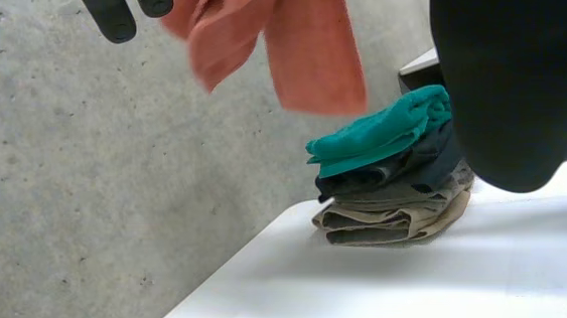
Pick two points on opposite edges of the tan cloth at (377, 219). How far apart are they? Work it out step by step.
Actual span ≈ 24.8 cm
Edge pixels: (326, 235), (468, 192)
Span in pixels = √((468 - 326)² + (235 - 192)²) = 148 px
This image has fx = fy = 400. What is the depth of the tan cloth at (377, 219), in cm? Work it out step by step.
Depth = focal length · actual span / span in pixels = 400 · 24.8 / 148 = 67.0 cm
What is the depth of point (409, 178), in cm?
57.1
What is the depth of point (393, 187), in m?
0.592
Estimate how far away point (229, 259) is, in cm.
84.3
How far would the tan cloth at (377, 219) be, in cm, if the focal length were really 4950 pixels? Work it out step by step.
Depth = focal length · actual span / span in pixels = 4950 · 24.8 / 148 = 829.5 cm
